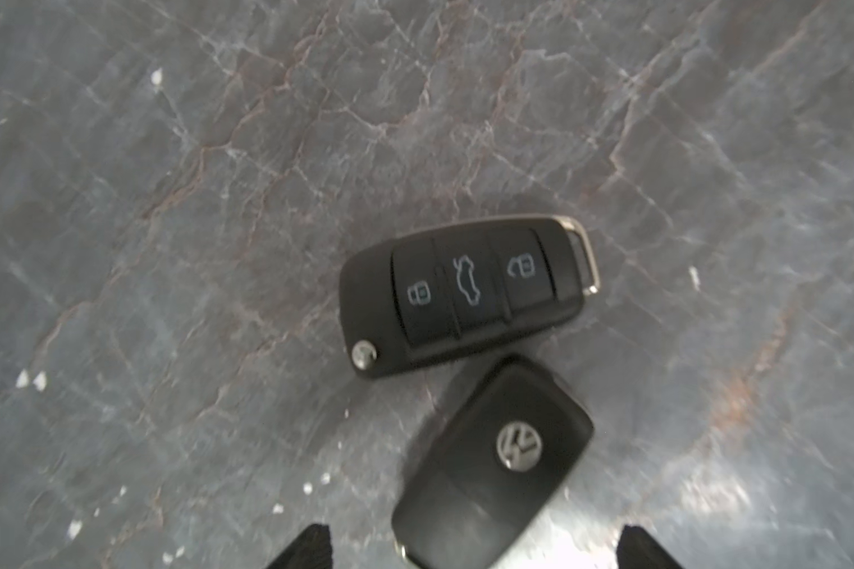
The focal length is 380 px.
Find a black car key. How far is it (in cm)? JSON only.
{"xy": [505, 453], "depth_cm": 10.2}
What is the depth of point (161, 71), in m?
0.12
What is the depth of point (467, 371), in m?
0.12
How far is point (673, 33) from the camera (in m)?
0.10
